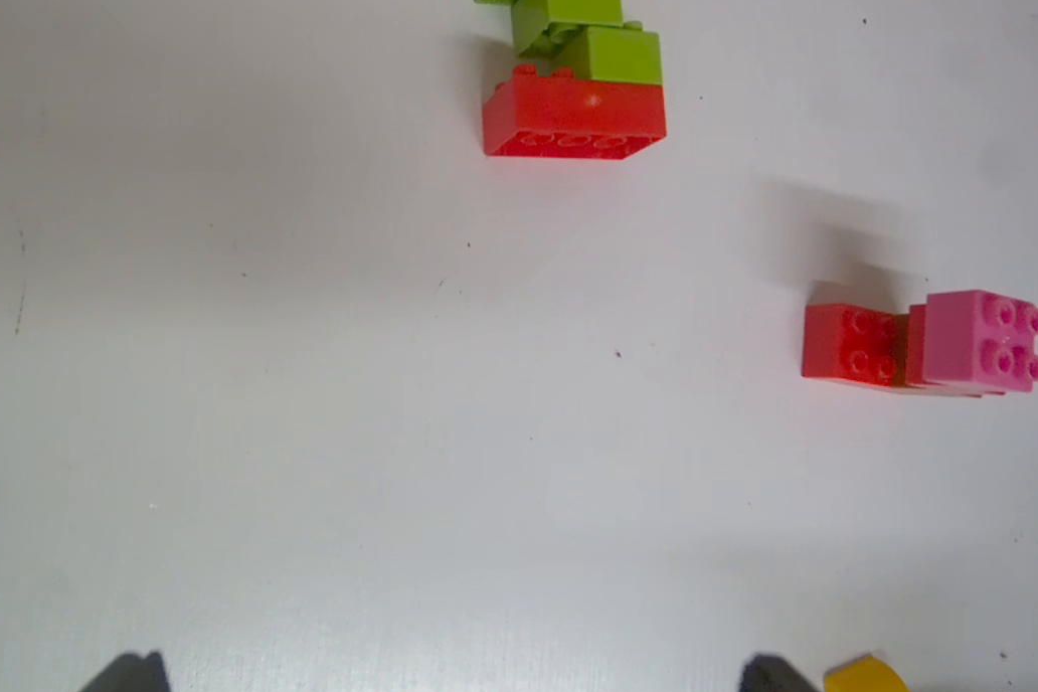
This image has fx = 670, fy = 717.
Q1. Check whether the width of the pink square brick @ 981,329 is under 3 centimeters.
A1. No

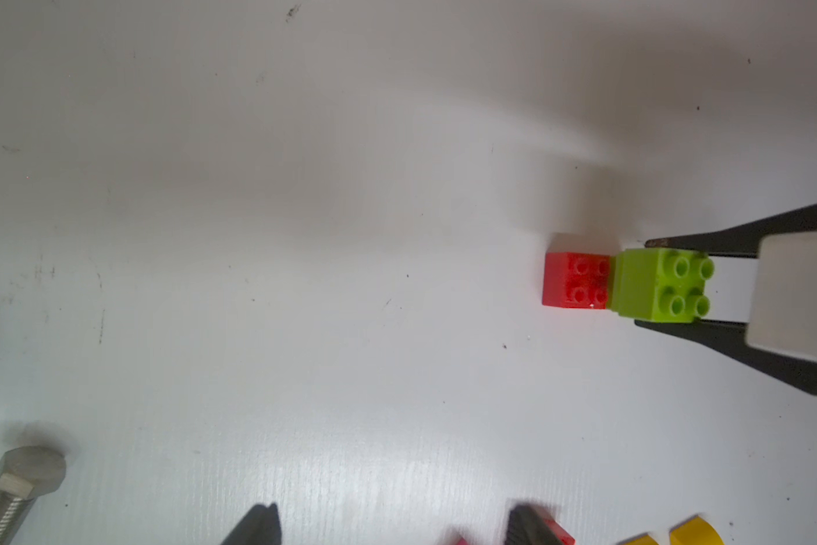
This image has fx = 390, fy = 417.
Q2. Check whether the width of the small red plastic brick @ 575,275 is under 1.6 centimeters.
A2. No

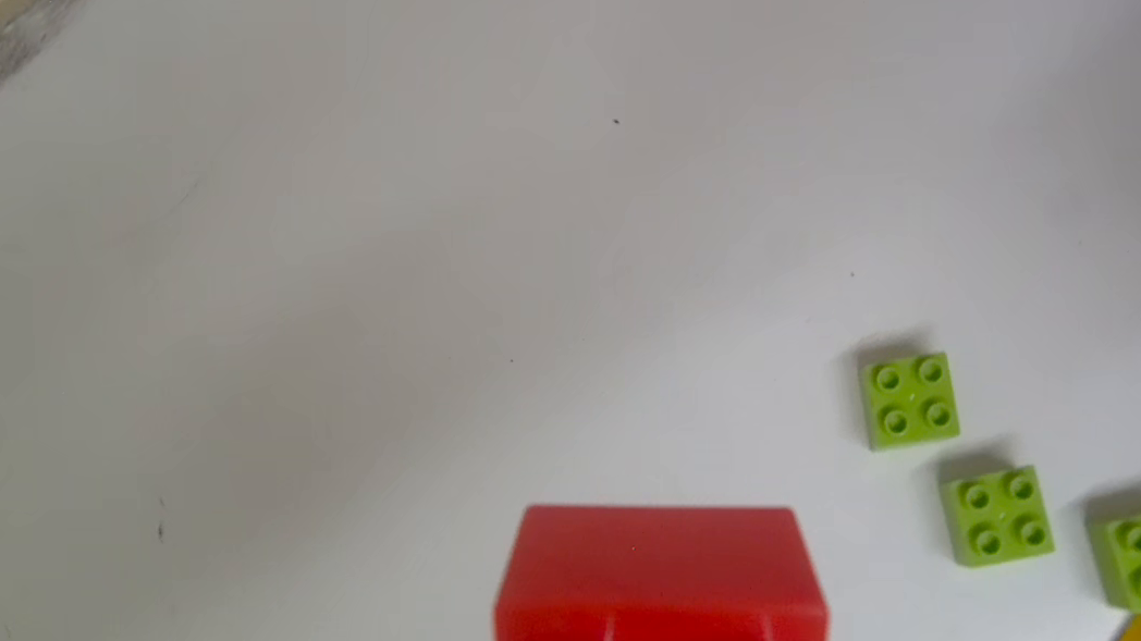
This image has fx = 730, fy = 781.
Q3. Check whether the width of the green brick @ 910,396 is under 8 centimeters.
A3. Yes

